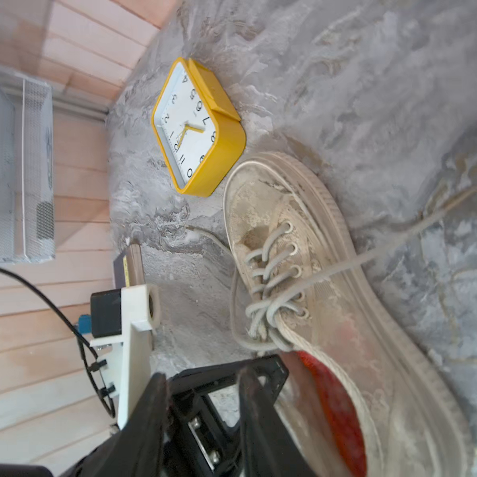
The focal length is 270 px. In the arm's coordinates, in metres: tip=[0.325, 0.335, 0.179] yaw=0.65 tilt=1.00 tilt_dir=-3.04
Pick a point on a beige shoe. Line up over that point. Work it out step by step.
Beige shoe: pixel (317, 310)
Where the gripper would land: (370, 318)
Error right in the picture ≈ -0.026 m
Error up in the picture ≈ 0.002 m
Picture right, in the arm's axes = (cos(yaw), sin(yaw)) = (cos(0.65), sin(0.65)) = (0.796, 0.605)
Picture up, in the arm's axes = (-sin(yaw), cos(yaw)) = (-0.605, 0.796)
Move = error right * picture right + error up * picture up = -0.026 * (0.796, 0.605) + 0.002 * (-0.605, 0.796) = (-0.022, -0.014) m
Target = tip + move = (0.325, 0.335) + (-0.022, -0.014) = (0.303, 0.321) m
Distance to move = sqrt((-0.022)^2 + (-0.014)^2) = 0.026 m
Already lined up (within 0.02 m)? 0.026 >= 0.02, so no
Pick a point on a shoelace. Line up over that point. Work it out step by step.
Shoelace: pixel (269, 340)
Where the gripper would land: (370, 318)
Error right in the picture ≈ -0.048 m
Error up in the picture ≈ -0.019 m
Picture right, in the arm's axes = (cos(yaw), sin(yaw)) = (cos(0.65), sin(0.65)) = (0.796, 0.605)
Picture up, in the arm's axes = (-sin(yaw), cos(yaw)) = (-0.605, 0.796)
Move = error right * picture right + error up * picture up = -0.048 * (0.796, 0.605) + (-0.019) * (-0.605, 0.796) = (-0.027, -0.044) m
Target = tip + move = (0.325, 0.335) + (-0.027, -0.044) = (0.298, 0.291) m
Distance to move = sqrt((-0.027)^2 + (-0.044)^2) = 0.052 m
Already lined up (within 0.02 m)? 0.052 >= 0.02, so no
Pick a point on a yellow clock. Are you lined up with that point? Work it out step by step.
Yellow clock: pixel (194, 118)
Where the gripper would land: (370, 318)
Error right in the picture ≈ -0.198 m
Error up in the picture ≈ 0.184 m
Picture right, in the arm's axes = (cos(yaw), sin(yaw)) = (cos(0.65), sin(0.65)) = (0.796, 0.605)
Picture up, in the arm's axes = (-sin(yaw), cos(yaw)) = (-0.605, 0.796)
Move = error right * picture right + error up * picture up = -0.198 * (0.796, 0.605) + 0.184 * (-0.605, 0.796) = (-0.269, 0.027) m
Target = tip + move = (0.325, 0.335) + (-0.269, 0.027) = (0.056, 0.362) m
Distance to move = sqrt((-0.269)^2 + 0.027^2) = 0.270 m
Lined up (within 0.02 m)? 0.270 >= 0.02, so no
